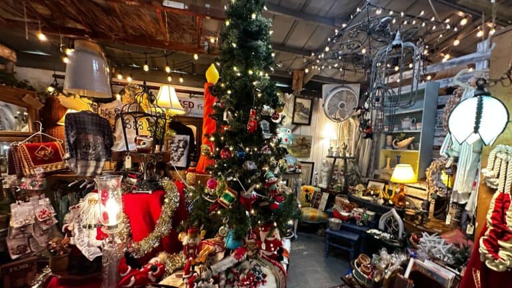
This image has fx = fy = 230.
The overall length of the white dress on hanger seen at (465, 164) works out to 3.1 feet.
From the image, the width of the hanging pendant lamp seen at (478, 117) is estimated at 1.0 feet.
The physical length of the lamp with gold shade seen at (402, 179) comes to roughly 1.5 feet.
